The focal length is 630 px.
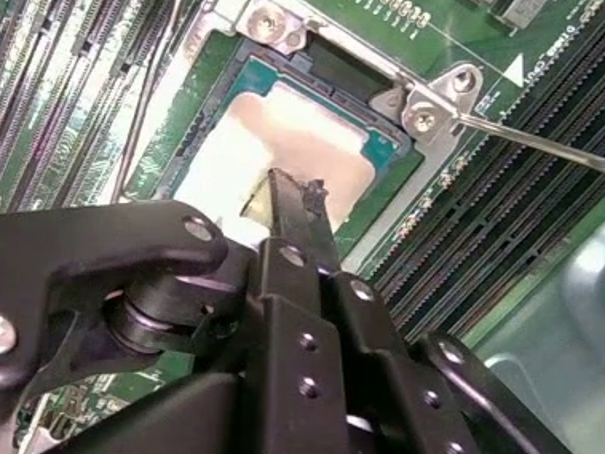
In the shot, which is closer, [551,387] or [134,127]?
[134,127]

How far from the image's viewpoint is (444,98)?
163mm

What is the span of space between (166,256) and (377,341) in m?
0.04

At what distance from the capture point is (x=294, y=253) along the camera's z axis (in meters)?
0.12

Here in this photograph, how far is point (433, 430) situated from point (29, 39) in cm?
12.6

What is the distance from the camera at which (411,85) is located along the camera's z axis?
0.16 m

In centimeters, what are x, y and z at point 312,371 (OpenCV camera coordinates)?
(0.1, 2.0, 8.5)

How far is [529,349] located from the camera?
0.20 metres

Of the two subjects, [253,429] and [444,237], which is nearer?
[253,429]

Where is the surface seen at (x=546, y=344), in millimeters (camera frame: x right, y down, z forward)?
(71, 35, 192)

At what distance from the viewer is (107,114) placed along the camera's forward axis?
15.9cm

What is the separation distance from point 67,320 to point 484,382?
73 mm

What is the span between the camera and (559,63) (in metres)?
0.17

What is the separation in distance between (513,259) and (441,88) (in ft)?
0.20

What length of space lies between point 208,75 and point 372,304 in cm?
7.2

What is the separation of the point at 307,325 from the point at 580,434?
0.353 ft

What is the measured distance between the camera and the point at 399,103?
0.541 feet

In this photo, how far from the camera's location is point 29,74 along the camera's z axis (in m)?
0.15

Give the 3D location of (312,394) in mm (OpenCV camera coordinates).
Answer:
(1, 22, 83)

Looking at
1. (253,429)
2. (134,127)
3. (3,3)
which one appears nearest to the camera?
(253,429)

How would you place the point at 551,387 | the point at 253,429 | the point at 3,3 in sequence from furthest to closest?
the point at 551,387 → the point at 3,3 → the point at 253,429

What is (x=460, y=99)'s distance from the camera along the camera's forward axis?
0.548 feet
